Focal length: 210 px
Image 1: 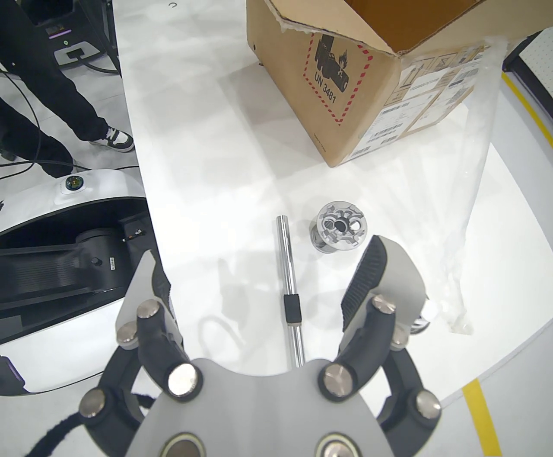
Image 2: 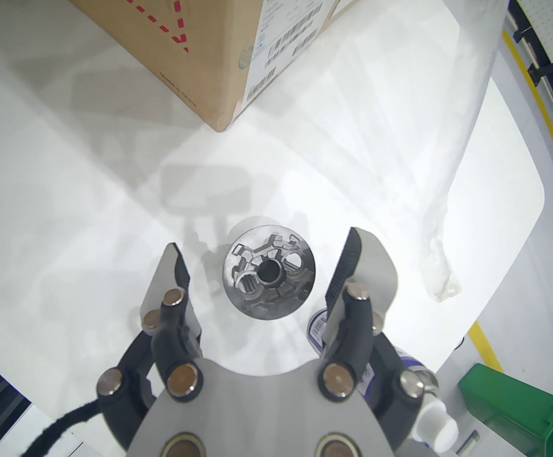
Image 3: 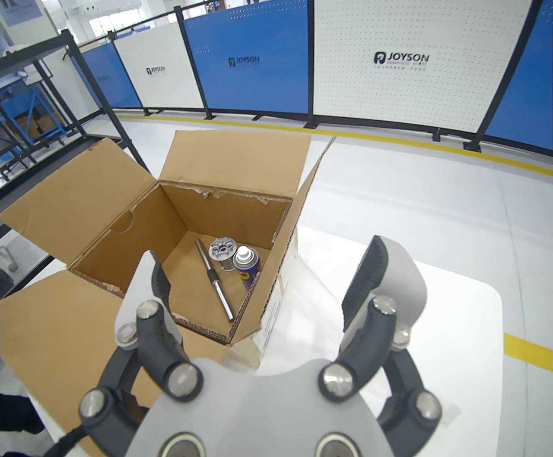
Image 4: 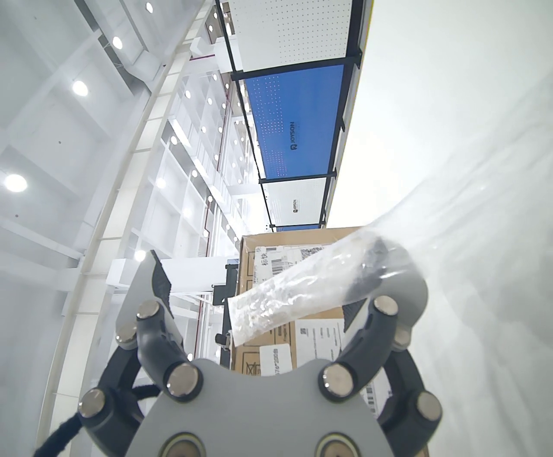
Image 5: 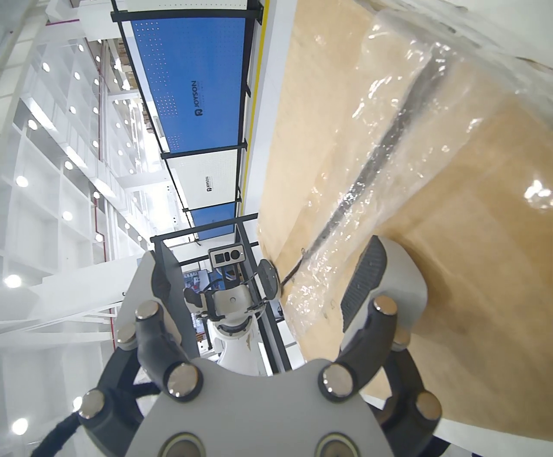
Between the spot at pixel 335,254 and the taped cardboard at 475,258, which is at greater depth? The spot at pixel 335,254
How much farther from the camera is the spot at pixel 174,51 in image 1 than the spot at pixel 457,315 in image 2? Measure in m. 0.134 meters
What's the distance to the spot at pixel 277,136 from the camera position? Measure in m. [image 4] Approx. 2.396 meters
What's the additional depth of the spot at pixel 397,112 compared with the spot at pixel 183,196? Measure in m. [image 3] Approx. 1.275 meters
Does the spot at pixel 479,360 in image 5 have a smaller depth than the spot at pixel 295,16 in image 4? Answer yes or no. Yes
